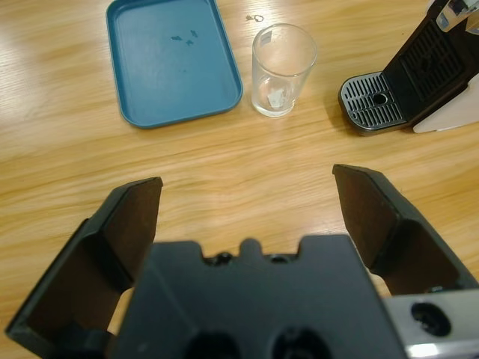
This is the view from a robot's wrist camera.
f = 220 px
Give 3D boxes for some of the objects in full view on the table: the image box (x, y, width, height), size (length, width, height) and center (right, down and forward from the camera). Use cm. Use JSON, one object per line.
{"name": "clear glass cup", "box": [251, 23, 66, 94], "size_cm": [7.1, 7.0, 8.2], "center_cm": [5.1, -13.0, 29.2]}

